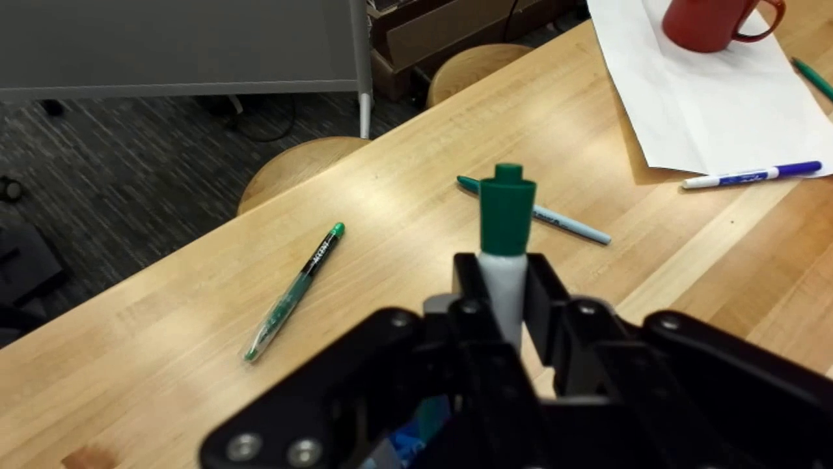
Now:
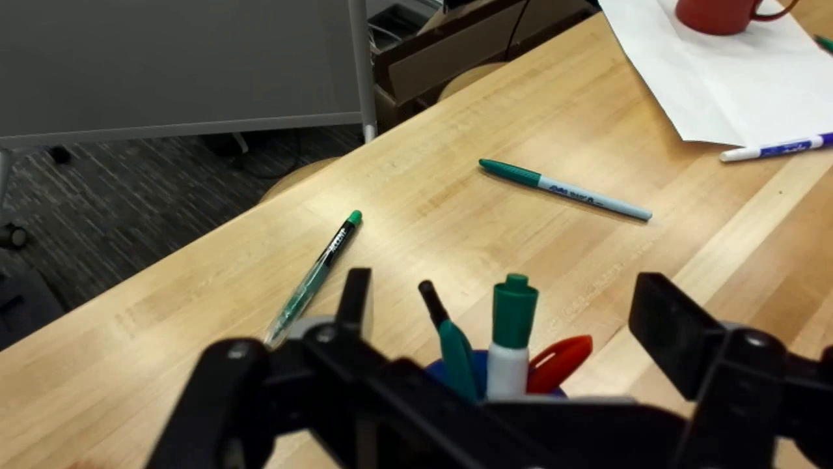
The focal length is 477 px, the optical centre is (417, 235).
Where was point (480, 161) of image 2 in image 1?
[458, 178]
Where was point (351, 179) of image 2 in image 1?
[337, 188]
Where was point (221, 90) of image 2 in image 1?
[216, 53]
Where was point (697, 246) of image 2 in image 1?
[648, 271]
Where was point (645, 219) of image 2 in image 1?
[605, 243]
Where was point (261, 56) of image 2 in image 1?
[258, 21]
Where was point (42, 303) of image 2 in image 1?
[38, 257]
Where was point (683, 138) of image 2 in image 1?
[649, 164]
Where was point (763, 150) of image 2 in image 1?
[721, 179]
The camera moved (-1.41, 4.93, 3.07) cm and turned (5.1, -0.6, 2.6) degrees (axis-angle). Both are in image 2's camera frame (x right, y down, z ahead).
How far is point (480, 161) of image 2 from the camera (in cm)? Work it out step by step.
Match in image 1: (458, 178)
Lens distortion: small
Corrected for the turn = (458, 178) rotated by (-5.1, 0.6, -2.6) degrees = (461, 219)
Shift in y = 219 - 161 = 58 px
Pixels from centre = 219 - 235 = -16 px
Depth = (focal length · move down - pixels from centre · move ahead) / shift = (477 · 4.93 - (-16) · 3.07) / 58 = (2351.61 - (-49.12)) / 58 = 2400.73 / 58 = 41.4 cm
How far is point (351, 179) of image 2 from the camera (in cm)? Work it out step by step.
Match in image 1: (337, 188)
Lens distortion: small
Corrected for the turn = (337, 188) rotated by (-5.1, 0.6, -2.6) degrees = (341, 234)
Shift in y = 234 - 179 = 55 px
Pixels from centre = 234 - 235 = -1 px
Depth = (focal length · move down - pixels from centre · move ahead) / shift = (477 · 4.93 - (-1) · 3.07) / 55 = (2351.61 - (-3.07)) / 55 = 2354.68 / 55 = 42.8 cm
